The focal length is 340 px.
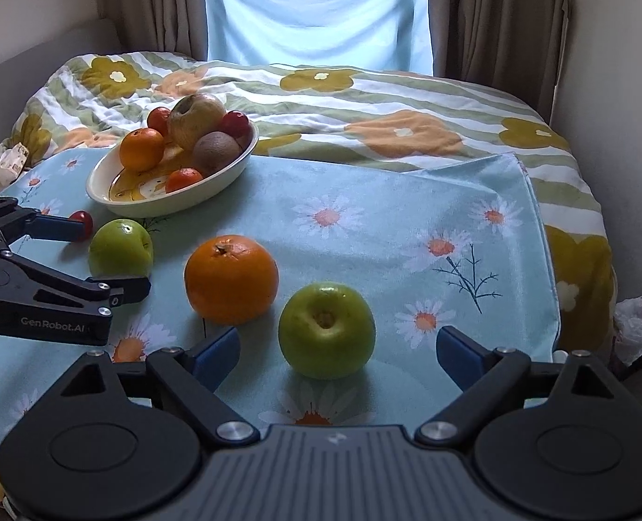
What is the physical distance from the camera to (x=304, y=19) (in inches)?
51.75

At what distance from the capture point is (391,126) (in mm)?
799

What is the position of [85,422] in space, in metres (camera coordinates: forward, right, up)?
(0.052, -0.047, -0.033)

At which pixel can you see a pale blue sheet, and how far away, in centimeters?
(318, 8), 126.5 centimeters

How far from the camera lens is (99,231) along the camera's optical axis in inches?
8.79

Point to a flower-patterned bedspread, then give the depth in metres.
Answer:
(378, 97), 0.937 metres

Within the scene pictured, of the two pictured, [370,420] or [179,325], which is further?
[179,325]

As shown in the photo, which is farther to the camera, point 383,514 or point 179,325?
point 179,325

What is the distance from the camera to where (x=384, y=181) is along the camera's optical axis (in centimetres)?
32.8

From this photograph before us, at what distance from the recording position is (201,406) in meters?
0.067

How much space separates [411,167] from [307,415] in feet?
1.942

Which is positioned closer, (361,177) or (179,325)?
(179,325)

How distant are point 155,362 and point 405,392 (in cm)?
14.3

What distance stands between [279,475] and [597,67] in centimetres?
121.7

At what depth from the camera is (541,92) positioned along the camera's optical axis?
105.3cm

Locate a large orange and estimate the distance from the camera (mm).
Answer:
(231, 278), 193 mm

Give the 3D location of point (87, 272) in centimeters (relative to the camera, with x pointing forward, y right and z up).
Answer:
(25.8, -20.7, -1.3)

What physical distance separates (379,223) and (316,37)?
1.466 m

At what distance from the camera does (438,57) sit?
3.961 ft

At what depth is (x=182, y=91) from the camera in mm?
1128
